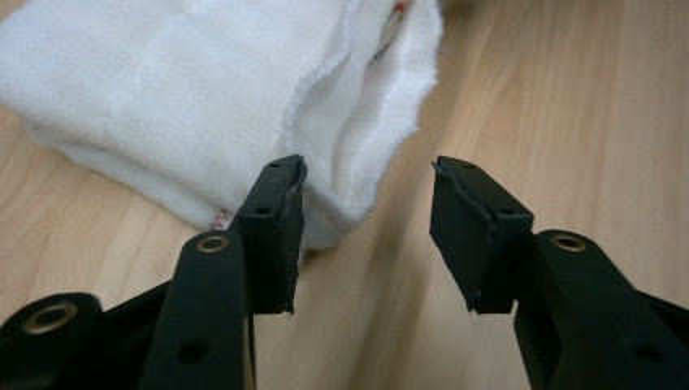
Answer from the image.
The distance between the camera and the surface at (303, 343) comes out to 10.8cm.
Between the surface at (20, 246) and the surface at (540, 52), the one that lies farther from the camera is the surface at (540, 52).
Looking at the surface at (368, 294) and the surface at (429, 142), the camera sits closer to the surface at (368, 294).
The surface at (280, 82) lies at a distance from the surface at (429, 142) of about 6.2cm.
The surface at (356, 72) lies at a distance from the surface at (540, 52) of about 9.9cm.
